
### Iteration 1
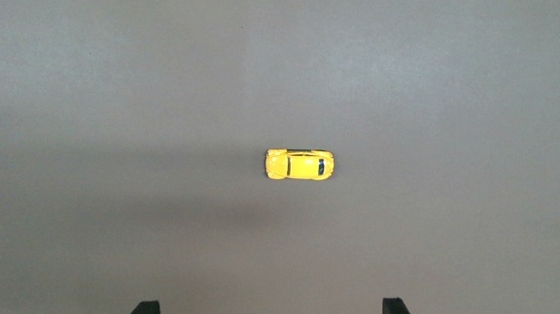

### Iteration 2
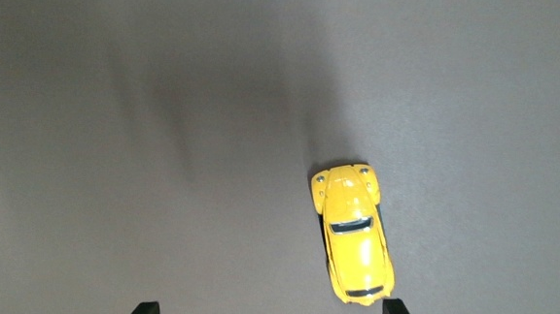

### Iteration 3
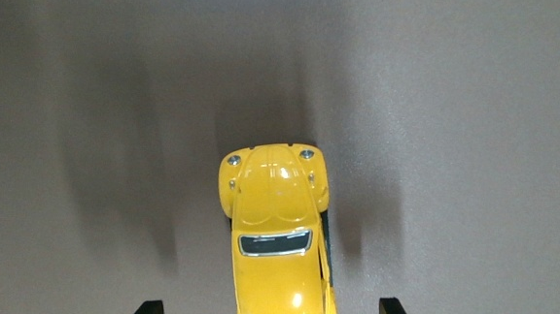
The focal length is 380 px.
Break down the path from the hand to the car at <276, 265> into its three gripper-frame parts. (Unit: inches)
right: 0.1, up: 0.9, back: 0.5

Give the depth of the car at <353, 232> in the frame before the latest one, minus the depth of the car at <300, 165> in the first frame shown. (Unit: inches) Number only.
-12.6

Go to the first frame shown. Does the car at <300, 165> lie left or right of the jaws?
right

